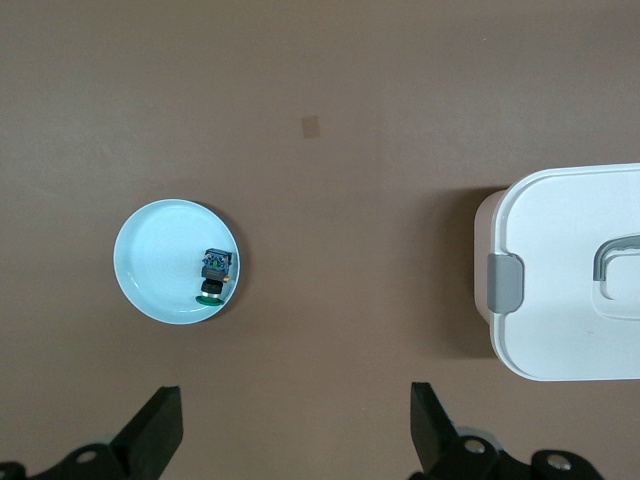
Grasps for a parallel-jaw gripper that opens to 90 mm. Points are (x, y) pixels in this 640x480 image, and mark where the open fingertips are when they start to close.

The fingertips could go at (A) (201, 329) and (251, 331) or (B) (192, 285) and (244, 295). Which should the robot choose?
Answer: B

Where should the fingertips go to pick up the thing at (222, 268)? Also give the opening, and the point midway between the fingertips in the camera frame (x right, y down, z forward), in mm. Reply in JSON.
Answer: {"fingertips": [[193, 289], [210, 322]], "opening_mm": 56, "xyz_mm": [-181, 92, 580]}

